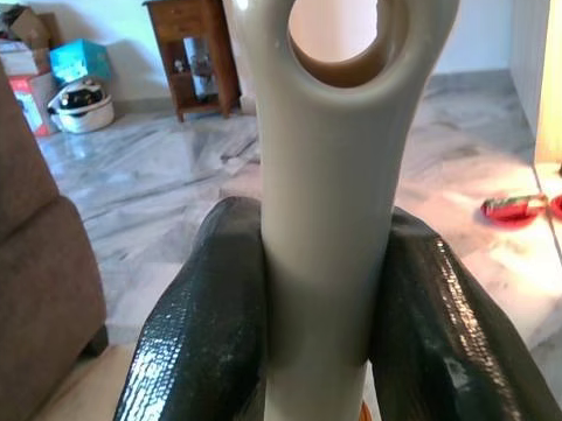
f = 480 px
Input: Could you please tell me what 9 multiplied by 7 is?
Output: It is 63
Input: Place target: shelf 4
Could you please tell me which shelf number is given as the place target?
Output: Shelf 4
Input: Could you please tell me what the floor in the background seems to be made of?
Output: The floor seems to be made of polished marble or marble-look tile.
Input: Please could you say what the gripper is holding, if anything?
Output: A pale handle with a hole
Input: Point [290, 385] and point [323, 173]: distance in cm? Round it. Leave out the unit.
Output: 4
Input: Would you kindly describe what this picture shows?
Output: A pale handle-like object with a hole near its end is held between two dark, shiny gripper fingers in a room with a glossy grey-and-white floor, a brown upholstered seat on the left and a small wooden cabinet in the back.
